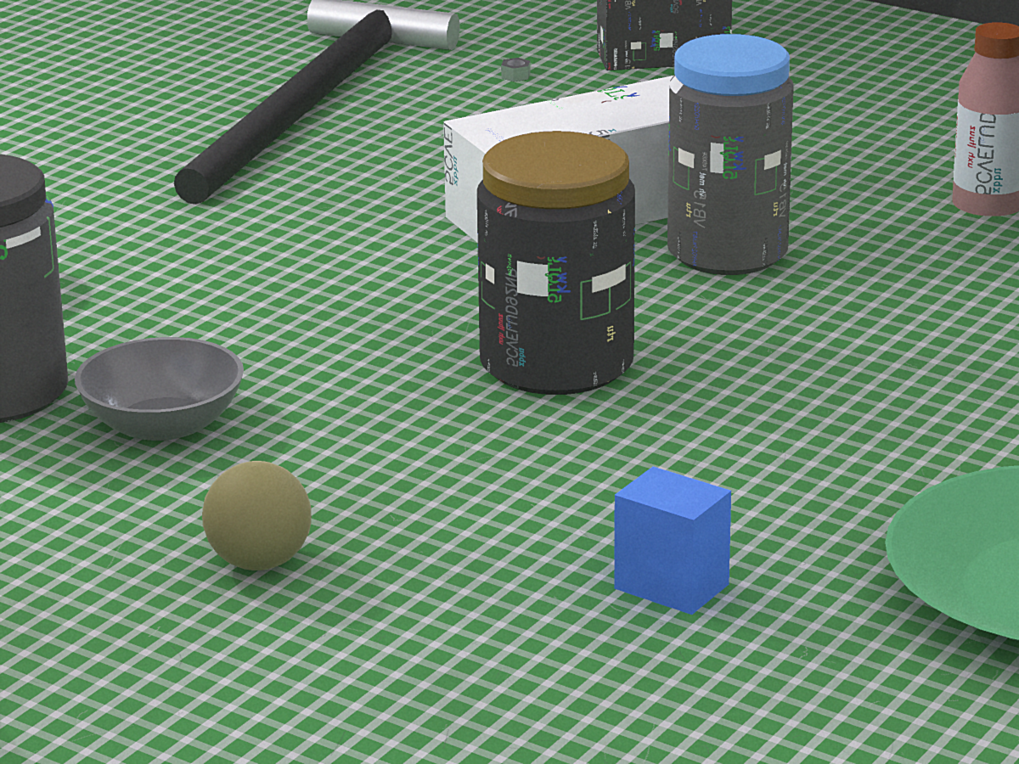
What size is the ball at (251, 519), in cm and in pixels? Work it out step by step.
True size: about 5.4 cm
Edges: (218, 553), (295, 477)
Size in the image = sqrt((295 - 218)^2 + (553 - 477)^2) = 108 px
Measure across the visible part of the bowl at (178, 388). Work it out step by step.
True size: about 9.0 cm
Edges: (78, 388), (237, 388)
Size in the image = 237 - 78 = 159 px
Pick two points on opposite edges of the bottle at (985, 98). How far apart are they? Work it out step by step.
True size: about 12.2 cm
Edges: (985, 24), (985, 215)
Size in the image = 215 - 24 = 191 px
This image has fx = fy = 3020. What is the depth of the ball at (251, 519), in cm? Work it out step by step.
Depth = focal length * true size / size in the image = 3020 * 5.4 / 108 = 151.0 cm
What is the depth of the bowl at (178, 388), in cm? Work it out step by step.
Depth = focal length * true size / size in the image = 3020 * 9.0 / 159 = 170.9 cm
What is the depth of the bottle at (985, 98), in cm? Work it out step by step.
Depth = focal length * true size / size in the image = 3020 * 12.2 / 191 = 192.9 cm
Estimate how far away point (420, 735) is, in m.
1.397
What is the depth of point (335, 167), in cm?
200.6
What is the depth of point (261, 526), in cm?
150.1
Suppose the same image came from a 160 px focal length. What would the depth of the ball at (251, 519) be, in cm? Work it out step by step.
Depth = focal length * true size / size in the image = 160 * 5.4 / 108 = 8.0 cm
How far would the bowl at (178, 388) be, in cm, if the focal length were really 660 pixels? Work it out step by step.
Depth = focal length * true size / size in the image = 660 * 9.0 / 159 = 37.4 cm
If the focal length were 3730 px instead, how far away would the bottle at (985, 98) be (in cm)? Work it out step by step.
Depth = focal length * true size / size in the image = 3730 * 12.2 / 191 = 238.3 cm
